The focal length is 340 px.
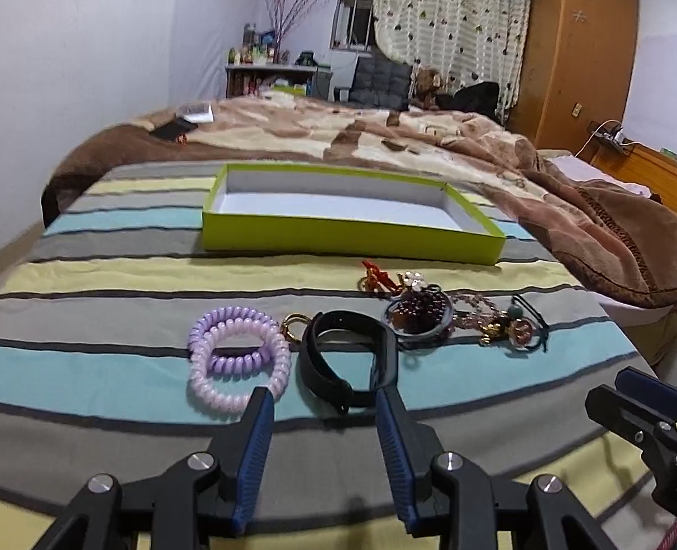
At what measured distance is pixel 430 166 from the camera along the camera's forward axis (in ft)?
2.811

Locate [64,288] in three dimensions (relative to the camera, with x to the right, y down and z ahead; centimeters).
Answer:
(-20.6, 0.5, 19.9)

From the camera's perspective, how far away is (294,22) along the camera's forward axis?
230.3 centimetres

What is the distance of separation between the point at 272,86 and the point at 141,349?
2648mm

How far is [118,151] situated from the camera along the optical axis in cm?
65.5

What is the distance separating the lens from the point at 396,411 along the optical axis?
0.099 meters

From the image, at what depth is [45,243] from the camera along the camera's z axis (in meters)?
0.245

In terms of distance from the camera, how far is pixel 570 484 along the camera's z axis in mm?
129

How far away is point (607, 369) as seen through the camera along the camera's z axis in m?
0.215

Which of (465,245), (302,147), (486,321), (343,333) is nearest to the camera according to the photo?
(343,333)

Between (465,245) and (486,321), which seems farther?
(465,245)

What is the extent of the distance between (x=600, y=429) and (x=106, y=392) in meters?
0.301

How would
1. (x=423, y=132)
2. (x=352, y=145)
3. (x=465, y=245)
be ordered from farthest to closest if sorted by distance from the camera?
(x=423, y=132), (x=352, y=145), (x=465, y=245)

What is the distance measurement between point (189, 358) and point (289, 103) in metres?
1.558

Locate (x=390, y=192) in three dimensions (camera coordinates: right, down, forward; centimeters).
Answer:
(6.6, -10.4, 42.0)

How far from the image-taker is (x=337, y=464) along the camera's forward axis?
0.445 ft

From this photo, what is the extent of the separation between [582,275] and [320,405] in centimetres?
65.4

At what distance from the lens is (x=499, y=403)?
0.178 meters

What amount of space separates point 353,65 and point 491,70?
43.31 inches

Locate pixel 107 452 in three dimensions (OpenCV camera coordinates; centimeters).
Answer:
(-10.6, 7.9, 11.5)

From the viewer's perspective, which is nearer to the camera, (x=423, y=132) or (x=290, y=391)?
(x=290, y=391)

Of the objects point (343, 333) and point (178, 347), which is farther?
point (343, 333)

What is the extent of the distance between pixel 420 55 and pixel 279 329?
2.773 m
